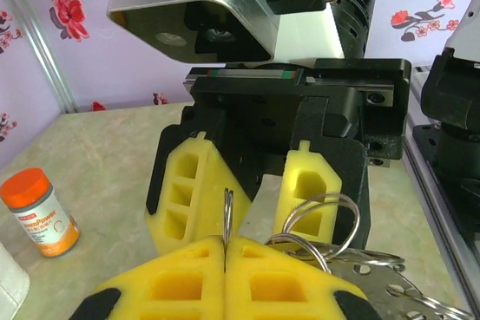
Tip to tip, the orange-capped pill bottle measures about 116 mm.
